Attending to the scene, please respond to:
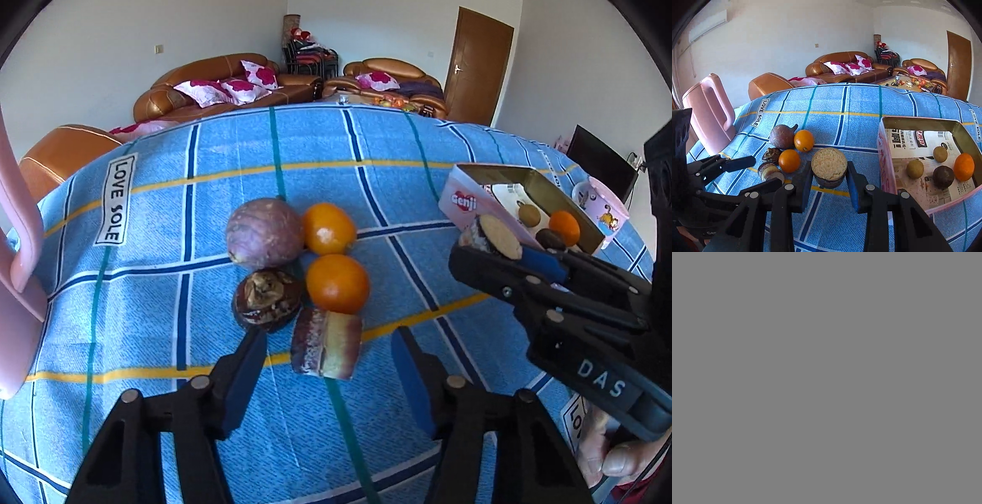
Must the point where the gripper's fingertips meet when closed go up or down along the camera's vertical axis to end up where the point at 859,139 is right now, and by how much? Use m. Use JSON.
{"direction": "up", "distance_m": 0.025}

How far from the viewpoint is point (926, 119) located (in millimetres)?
159

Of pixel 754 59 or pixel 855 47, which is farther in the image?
pixel 855 47

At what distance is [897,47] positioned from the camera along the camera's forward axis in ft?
8.410

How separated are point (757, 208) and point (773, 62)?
7.717 feet

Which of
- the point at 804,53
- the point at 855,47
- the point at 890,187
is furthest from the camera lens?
the point at 855,47

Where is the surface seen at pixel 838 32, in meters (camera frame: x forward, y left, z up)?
(2.150, -0.254, 2.516)

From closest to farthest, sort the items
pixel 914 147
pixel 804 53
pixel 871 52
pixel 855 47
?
1. pixel 914 147
2. pixel 804 53
3. pixel 855 47
4. pixel 871 52

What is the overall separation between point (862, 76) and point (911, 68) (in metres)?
1.635

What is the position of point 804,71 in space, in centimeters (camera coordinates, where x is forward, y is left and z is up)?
(220.0, 49.6, 130.1)

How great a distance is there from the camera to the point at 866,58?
2625 millimetres

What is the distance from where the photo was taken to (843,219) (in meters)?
0.108

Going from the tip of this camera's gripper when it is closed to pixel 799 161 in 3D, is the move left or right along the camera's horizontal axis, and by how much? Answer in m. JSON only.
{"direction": "left", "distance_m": 0.044}

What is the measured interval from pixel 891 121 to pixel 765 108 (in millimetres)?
313

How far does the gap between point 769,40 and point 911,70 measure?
323.5cm

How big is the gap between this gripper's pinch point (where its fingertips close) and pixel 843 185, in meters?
0.041

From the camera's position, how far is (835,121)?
0.788 feet

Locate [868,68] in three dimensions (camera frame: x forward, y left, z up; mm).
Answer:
(2392, -954, 1535)

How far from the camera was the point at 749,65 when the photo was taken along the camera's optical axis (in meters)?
1.469

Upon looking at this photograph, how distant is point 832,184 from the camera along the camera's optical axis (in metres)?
0.099

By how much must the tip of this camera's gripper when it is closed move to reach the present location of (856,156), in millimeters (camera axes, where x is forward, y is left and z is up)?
(51, -43, 0)

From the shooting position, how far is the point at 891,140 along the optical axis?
18.3cm

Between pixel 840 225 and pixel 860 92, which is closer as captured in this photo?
pixel 840 225

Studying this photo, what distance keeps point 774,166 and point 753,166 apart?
7.4cm

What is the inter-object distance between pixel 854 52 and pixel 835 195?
325.2 centimetres

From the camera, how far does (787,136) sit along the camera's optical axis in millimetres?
192

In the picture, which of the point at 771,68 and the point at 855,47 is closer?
the point at 771,68
